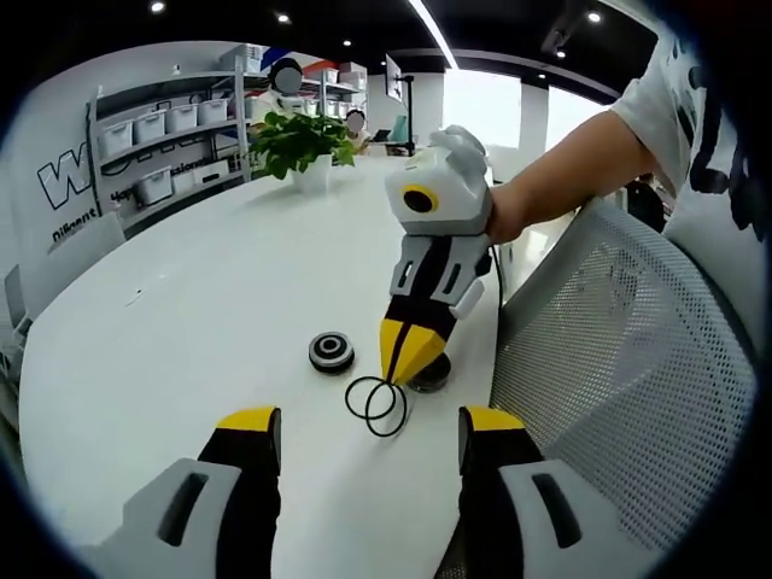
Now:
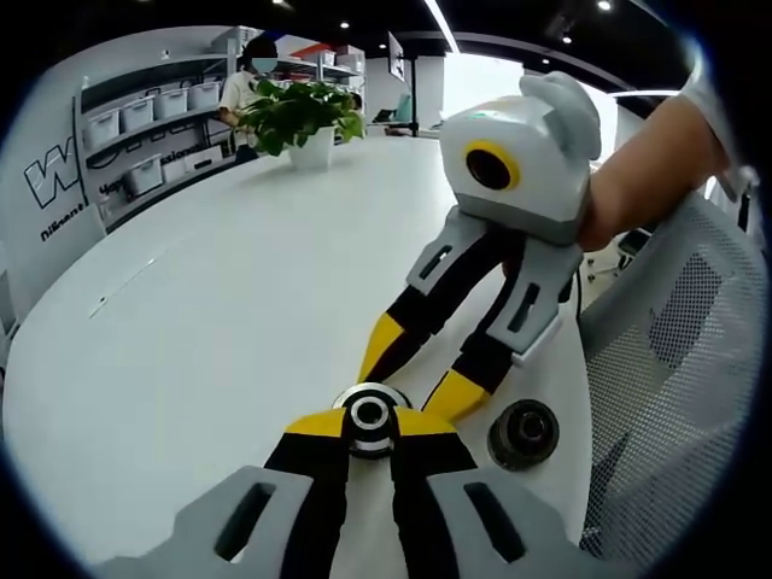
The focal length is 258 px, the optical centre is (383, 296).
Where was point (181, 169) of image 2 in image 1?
[190, 181]
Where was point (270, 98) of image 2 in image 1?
[276, 127]
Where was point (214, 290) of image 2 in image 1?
[237, 286]
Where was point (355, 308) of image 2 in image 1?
[333, 297]
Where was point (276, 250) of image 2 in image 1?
[282, 259]
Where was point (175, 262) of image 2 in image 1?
[202, 266]
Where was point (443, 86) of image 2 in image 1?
[442, 102]
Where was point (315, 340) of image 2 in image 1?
[306, 315]
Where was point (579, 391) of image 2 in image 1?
[486, 354]
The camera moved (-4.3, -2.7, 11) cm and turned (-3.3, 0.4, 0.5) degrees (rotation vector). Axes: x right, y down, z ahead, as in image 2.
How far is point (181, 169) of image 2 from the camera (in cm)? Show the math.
Same point in image 1: (190, 181)
Lens distortion: too large to triangulate
Depth ~ 152.8 cm
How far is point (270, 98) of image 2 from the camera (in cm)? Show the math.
Same point in image 1: (276, 127)
Lens distortion: too large to triangulate
Depth ~ 52.4 cm
